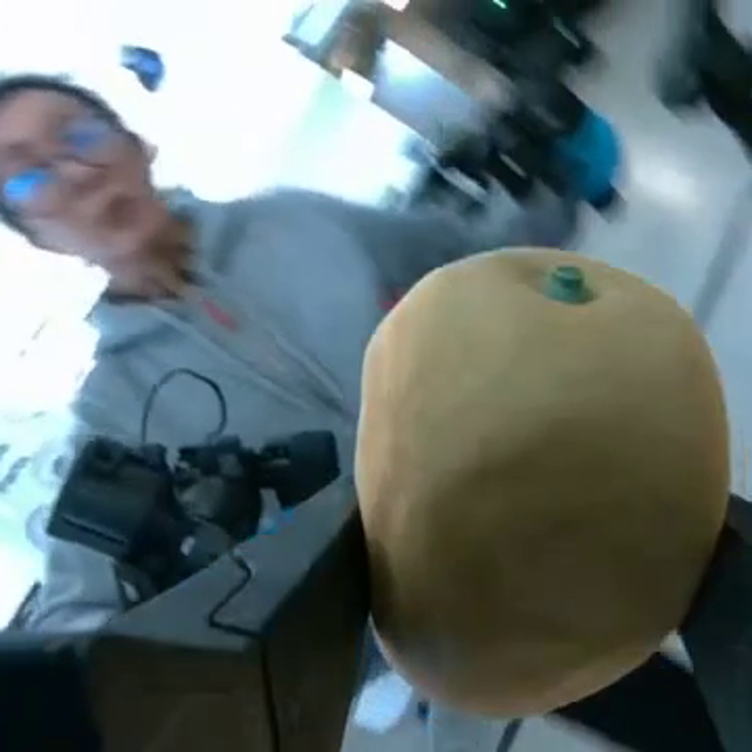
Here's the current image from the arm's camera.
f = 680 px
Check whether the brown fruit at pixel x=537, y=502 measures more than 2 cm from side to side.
Yes
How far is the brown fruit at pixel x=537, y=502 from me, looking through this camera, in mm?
77 mm
